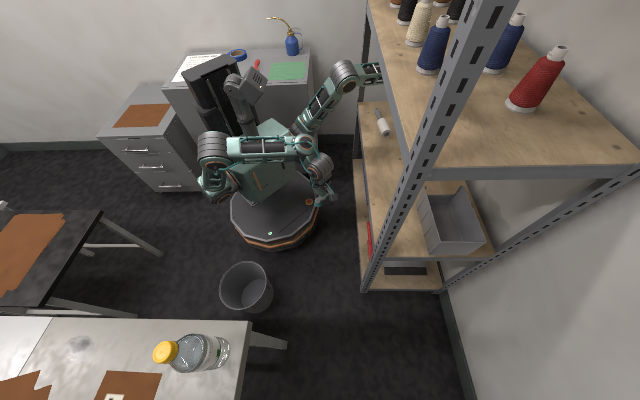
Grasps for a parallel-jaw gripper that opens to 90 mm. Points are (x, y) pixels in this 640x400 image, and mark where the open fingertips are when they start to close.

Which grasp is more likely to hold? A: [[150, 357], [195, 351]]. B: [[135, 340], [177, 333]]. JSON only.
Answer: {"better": "A", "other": "slips"}

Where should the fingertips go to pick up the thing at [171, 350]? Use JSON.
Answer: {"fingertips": [[167, 371], [178, 335]]}

